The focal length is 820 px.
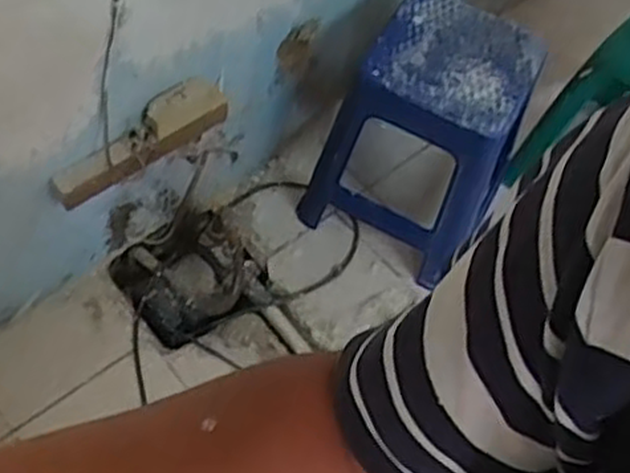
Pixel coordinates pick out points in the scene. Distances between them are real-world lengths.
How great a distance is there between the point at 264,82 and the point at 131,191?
32.0 centimetres

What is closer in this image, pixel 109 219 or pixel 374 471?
pixel 374 471

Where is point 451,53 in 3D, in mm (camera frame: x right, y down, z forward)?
(233, -314, 1406)

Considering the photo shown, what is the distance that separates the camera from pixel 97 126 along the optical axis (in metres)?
1.236

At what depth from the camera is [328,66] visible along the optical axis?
1547 mm

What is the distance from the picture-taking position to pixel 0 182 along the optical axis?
3.928 ft

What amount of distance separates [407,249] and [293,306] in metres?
0.254

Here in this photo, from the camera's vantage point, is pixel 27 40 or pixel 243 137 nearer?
pixel 27 40

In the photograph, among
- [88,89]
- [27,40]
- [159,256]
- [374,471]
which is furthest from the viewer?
[159,256]

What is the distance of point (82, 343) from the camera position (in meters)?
1.531

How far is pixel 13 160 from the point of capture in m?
1.181

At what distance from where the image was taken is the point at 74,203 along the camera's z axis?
131.4 centimetres

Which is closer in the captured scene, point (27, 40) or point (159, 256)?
point (27, 40)

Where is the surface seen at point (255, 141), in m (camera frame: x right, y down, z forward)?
(-0.122, -0.195, 1.657)

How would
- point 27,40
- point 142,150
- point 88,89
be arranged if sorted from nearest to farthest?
point 27,40, point 88,89, point 142,150

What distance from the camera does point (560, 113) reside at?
5.331 ft

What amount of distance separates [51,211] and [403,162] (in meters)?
0.750

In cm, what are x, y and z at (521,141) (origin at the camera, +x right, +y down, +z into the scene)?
(45.3, -21.1, 182.2)

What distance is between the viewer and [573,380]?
0.255 meters

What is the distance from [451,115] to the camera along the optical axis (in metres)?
1.349

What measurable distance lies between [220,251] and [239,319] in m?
0.138

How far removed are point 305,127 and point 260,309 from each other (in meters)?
0.378

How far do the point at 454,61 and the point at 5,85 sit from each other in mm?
740
